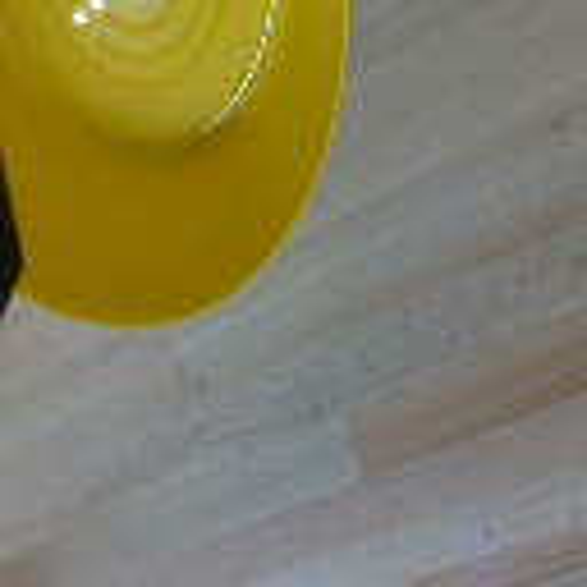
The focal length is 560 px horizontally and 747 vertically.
The point at (515, 424) sits 10.2 in from the camera.
The point at (525, 158) and the point at (492, 112) sit about 0.7 in from each other.
From the viewpoint of this photo, the point at (492, 112) is 7.5 in away.
In the real scene, the point at (25, 424) and the point at (515, 424) are separated by 8.5 in, point to point.
The point at (25, 424) sits 9.7 in from the camera.
The z-distance from the camera to the point at (6, 346) is 8.9 in.
Of the pair the point at (538, 392) and the point at (561, 71), the one farther out is the point at (538, 392).
